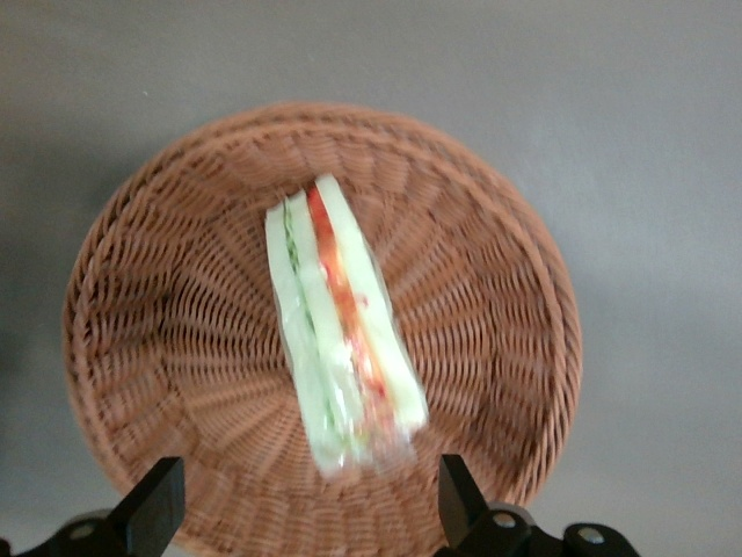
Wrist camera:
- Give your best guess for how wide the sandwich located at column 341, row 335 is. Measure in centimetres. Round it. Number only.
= 5
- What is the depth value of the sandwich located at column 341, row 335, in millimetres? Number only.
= 192
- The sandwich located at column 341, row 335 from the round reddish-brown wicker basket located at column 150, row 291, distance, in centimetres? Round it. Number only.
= 15
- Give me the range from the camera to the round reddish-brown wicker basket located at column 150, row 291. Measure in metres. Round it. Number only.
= 0.28
